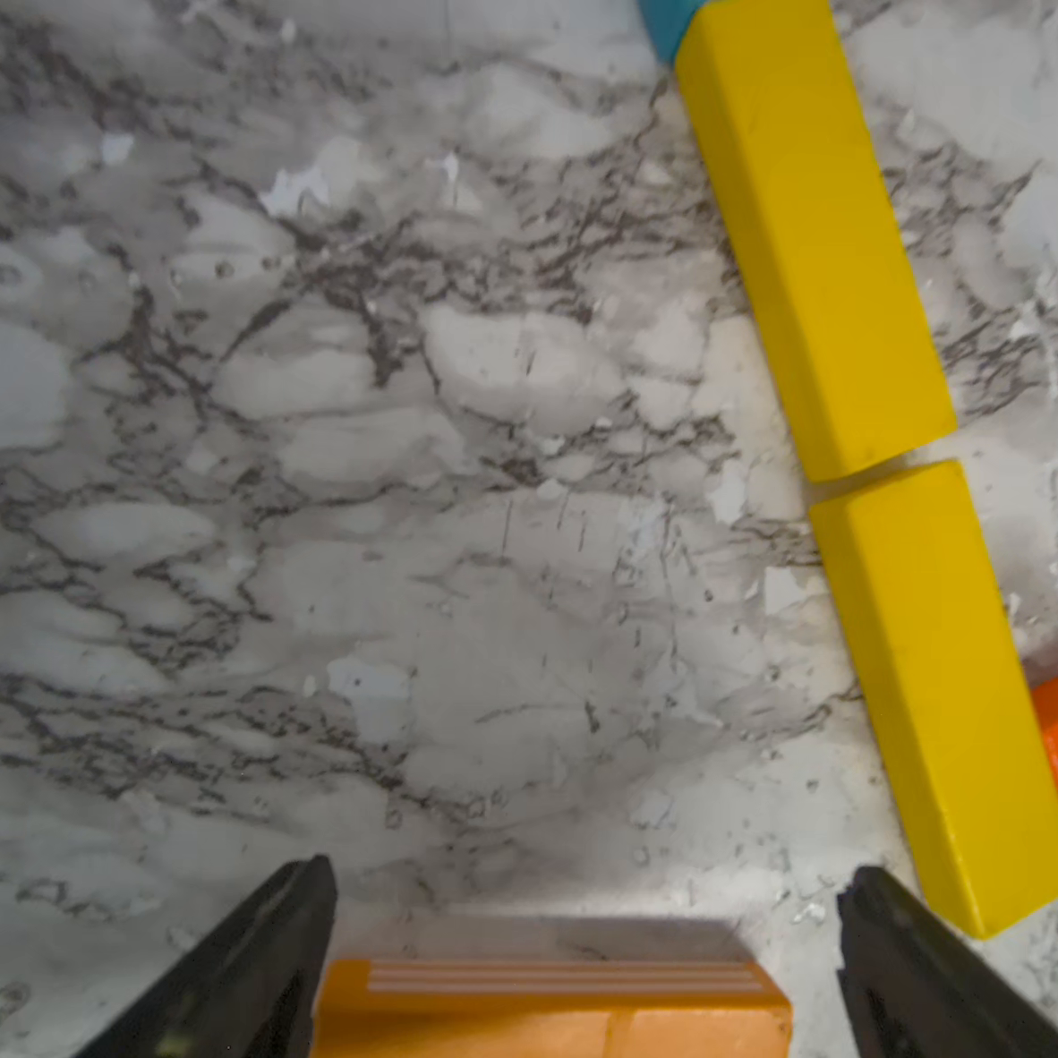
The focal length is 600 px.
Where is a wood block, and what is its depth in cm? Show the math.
Location: (918, 598)
Opposite edges: (882, 481), (1015, 921)
Span in pixels = √((1015 - 882)² + (921 - 481)²) = 460 px
True span ≈ 9.0 cm
Distance = focal length · true span / span in pixels = 600 · 9.0 / 460 = 11.7 cm
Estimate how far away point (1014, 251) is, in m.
0.15
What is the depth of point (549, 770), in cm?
12.1
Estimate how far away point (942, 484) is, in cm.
12.2
